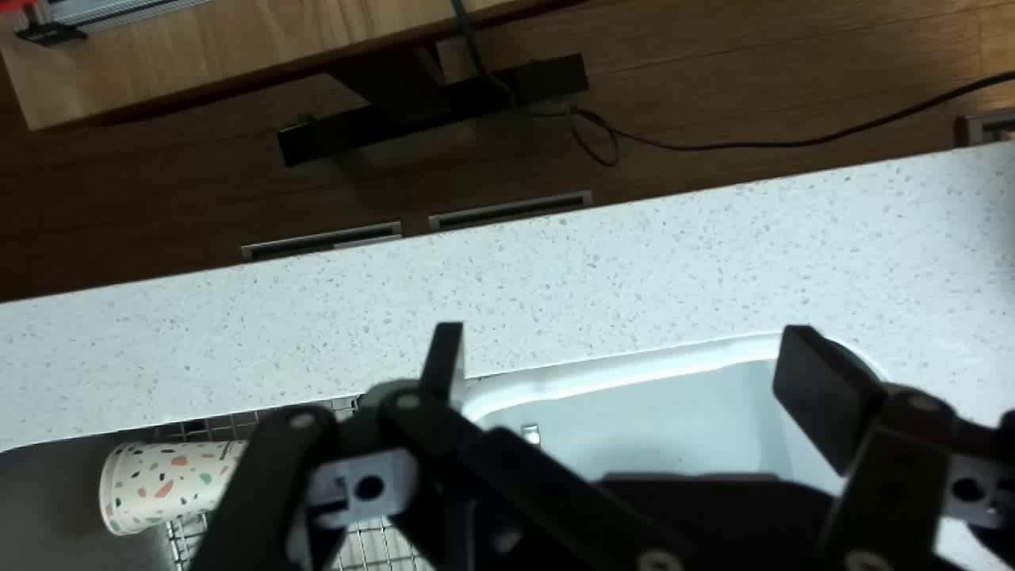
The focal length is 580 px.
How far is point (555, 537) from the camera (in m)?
0.075
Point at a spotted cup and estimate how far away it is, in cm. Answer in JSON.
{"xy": [166, 484], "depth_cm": 55.4}
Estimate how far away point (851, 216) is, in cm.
36.7
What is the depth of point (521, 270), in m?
0.378
